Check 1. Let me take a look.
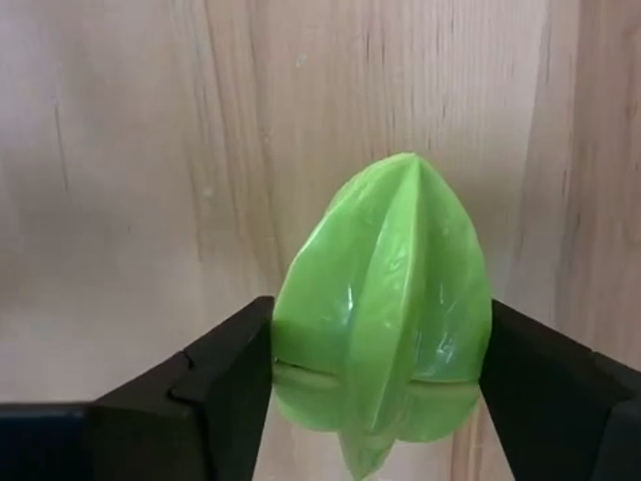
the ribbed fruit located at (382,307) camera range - 3.2 inches
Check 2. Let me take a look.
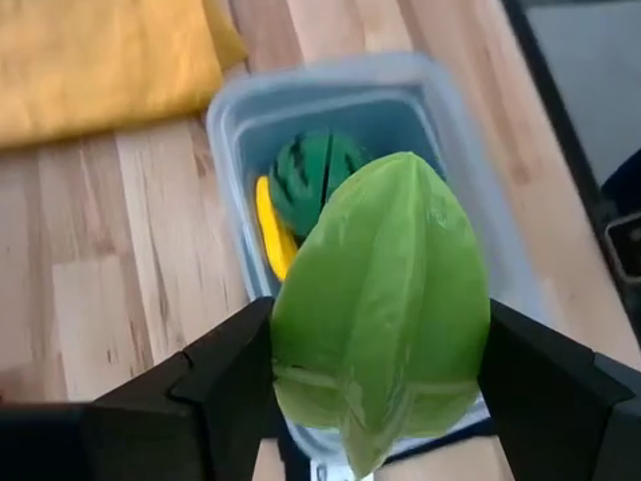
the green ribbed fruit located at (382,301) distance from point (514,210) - 10.2 inches
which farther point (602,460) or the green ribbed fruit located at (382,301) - the green ribbed fruit located at (382,301)
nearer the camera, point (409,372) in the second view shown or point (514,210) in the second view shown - point (409,372) in the second view shown
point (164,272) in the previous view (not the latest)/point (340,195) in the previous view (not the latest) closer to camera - point (340,195) in the previous view (not the latest)
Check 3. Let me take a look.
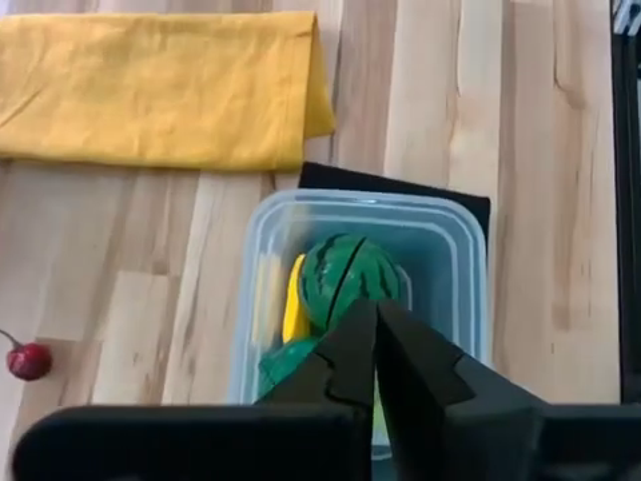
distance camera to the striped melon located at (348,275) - 9.3 inches
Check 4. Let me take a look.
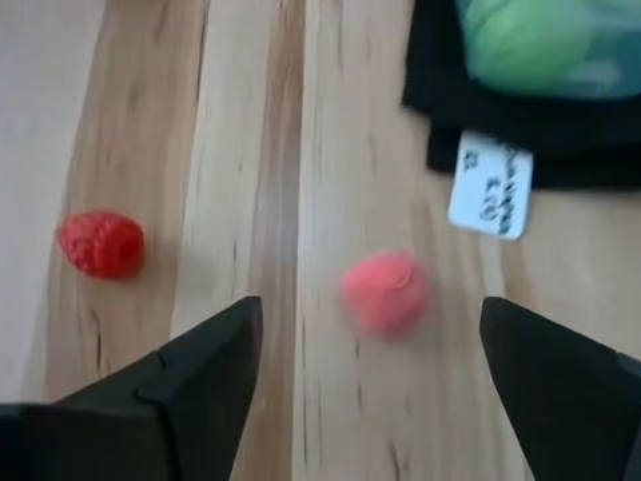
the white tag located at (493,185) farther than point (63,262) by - 1.2 inches
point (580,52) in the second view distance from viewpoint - 57.4 inches
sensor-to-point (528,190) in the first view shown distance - 4.6 inches
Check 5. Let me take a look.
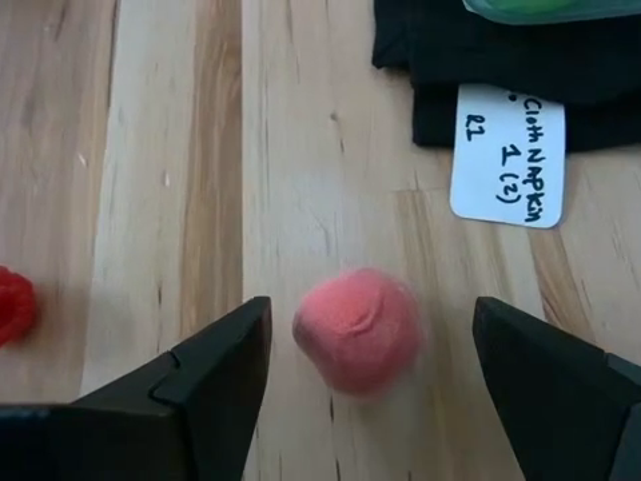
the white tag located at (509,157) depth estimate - 5.4 inches
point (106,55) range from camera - 6.2 inches
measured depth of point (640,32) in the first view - 4.0 inches
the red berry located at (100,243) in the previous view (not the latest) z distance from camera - 5.6 inches
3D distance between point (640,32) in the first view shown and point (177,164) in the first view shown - 4.7 inches
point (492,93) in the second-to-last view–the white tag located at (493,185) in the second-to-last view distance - 1.8 inches
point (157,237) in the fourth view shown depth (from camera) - 6.6 inches
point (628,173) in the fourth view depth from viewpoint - 7.7 inches
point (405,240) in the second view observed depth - 3.3 inches
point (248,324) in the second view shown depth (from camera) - 3.4 inches
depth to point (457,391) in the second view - 3.7 inches
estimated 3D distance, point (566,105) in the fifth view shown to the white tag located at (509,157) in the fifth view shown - 1.1 inches
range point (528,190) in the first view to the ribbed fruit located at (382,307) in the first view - 2.5 inches
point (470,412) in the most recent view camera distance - 4.7 inches
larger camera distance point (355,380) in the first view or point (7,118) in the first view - point (7,118) in the first view
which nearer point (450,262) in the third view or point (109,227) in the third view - point (450,262) in the third view
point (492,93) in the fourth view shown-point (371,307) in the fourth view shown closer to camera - point (371,307) in the fourth view shown
